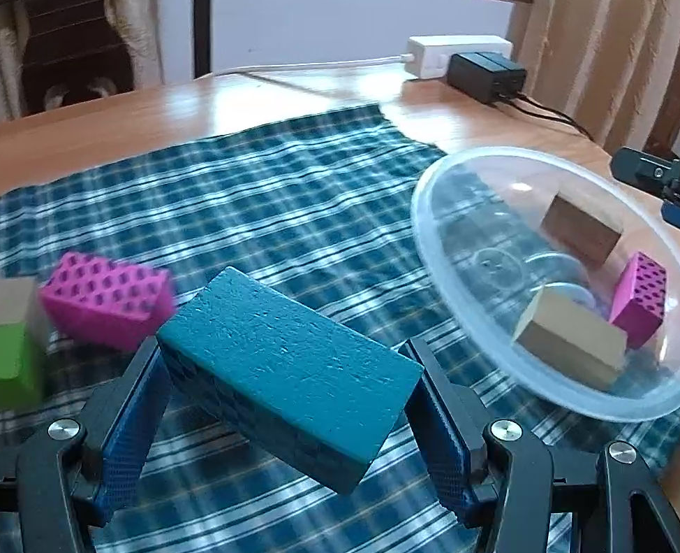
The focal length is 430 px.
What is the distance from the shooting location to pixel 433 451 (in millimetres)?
93

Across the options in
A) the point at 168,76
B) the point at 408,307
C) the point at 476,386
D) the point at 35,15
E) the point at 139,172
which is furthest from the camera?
the point at 168,76

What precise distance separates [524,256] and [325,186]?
0.148m

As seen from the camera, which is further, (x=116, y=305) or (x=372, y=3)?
(x=372, y=3)

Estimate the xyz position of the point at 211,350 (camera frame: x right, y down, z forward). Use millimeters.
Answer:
(-29, 18, 96)

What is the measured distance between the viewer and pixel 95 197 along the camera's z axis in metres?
0.262

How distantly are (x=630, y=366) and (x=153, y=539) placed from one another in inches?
10.70

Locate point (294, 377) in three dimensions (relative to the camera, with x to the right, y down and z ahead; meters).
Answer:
(-0.010, 0.023, 0.095)

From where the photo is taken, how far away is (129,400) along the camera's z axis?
0.085 meters

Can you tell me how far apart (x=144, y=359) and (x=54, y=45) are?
0.533 metres

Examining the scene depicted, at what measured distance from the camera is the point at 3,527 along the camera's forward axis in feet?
0.388

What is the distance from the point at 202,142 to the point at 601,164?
1.341 ft

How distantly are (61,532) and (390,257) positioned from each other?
0.751 ft

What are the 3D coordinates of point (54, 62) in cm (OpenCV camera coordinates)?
(-36.5, -27.2, 41.4)

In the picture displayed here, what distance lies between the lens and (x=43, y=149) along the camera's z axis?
29.7 centimetres

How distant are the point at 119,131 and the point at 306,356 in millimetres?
328

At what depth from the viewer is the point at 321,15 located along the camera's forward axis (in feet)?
2.344

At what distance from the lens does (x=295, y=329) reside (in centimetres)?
10.4

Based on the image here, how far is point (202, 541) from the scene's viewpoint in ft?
0.461

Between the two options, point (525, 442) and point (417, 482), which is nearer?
point (525, 442)

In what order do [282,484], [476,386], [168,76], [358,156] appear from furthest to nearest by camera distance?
[168,76] → [358,156] → [476,386] → [282,484]

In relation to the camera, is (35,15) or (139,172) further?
(35,15)

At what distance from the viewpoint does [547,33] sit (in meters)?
0.840
